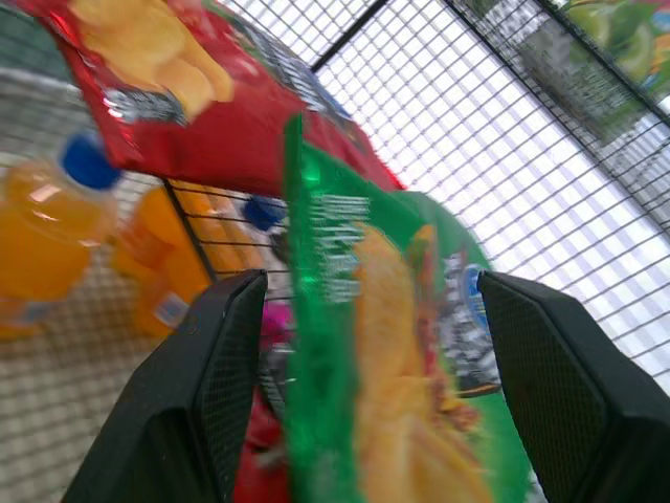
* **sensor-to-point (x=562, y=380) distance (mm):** 67
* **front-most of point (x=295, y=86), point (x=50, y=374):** point (x=295, y=86)
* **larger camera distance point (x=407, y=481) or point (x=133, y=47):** point (x=133, y=47)
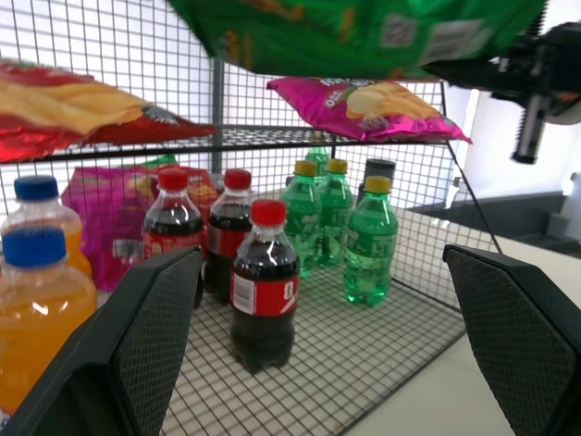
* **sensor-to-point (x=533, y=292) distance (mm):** 70
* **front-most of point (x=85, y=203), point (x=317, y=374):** point (x=317, y=374)
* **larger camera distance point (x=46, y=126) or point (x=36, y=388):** point (x=46, y=126)
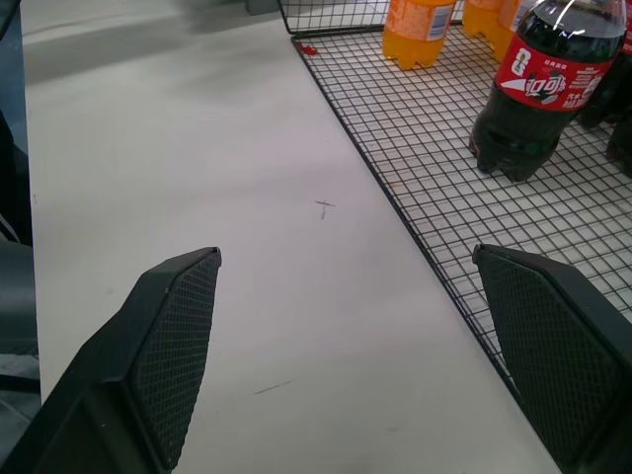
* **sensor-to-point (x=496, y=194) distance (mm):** 297
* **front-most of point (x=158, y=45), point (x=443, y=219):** point (x=443, y=219)
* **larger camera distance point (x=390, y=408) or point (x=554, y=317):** point (x=390, y=408)
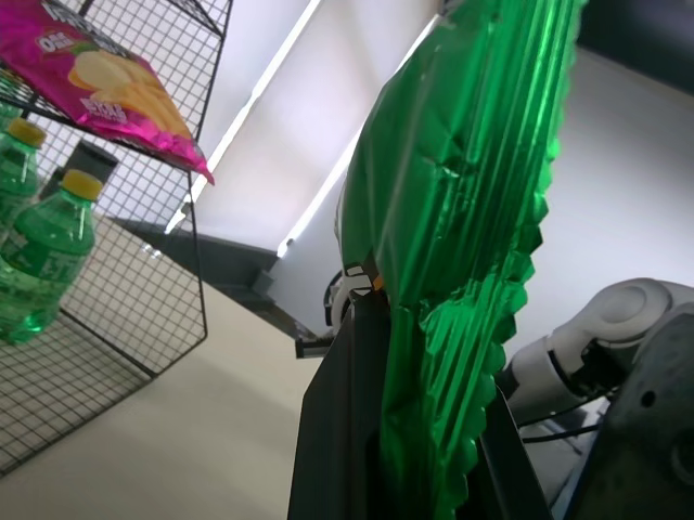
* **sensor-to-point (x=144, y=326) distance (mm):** 520
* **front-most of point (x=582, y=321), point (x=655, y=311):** point (x=655, y=311)
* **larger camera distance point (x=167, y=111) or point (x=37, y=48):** point (x=167, y=111)
